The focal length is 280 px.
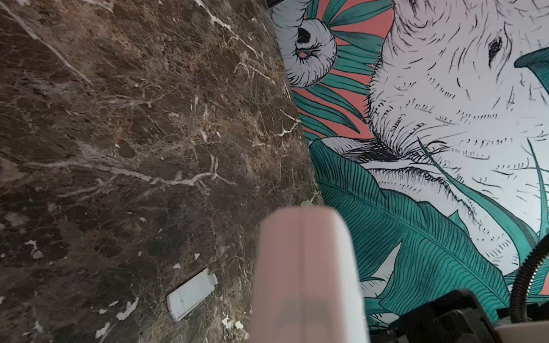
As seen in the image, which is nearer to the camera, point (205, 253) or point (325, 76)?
point (205, 253)

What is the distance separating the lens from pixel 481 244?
2.097ft

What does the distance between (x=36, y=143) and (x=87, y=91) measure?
0.063m

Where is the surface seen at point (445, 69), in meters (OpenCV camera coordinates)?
(0.409, -0.229, 0.643)

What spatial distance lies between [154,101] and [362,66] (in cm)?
56.1

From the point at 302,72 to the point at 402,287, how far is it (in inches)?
24.60

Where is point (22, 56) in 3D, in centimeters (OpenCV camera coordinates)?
(-17.6, -7.5, 23.8)

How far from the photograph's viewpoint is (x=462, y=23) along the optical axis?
621 mm

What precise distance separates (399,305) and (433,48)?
0.640m

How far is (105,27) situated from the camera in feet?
1.008

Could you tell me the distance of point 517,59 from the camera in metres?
0.576

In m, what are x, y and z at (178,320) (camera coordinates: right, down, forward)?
(-0.088, 0.132, 0.276)

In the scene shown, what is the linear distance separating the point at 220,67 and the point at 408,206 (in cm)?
55.0

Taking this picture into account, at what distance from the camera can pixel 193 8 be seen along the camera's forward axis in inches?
17.60

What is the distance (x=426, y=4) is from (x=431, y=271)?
623mm

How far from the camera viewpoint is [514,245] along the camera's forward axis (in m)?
0.607

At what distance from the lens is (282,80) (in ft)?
2.284

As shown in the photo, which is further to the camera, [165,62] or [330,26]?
[330,26]

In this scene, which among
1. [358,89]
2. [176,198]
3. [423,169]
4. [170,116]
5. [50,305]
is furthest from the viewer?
[358,89]

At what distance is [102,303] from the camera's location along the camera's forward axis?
0.230 metres

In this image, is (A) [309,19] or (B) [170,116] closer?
(B) [170,116]

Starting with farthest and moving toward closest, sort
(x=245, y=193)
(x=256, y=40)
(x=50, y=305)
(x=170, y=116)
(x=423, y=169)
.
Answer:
1. (x=423, y=169)
2. (x=256, y=40)
3. (x=245, y=193)
4. (x=170, y=116)
5. (x=50, y=305)

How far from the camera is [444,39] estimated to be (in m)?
0.638
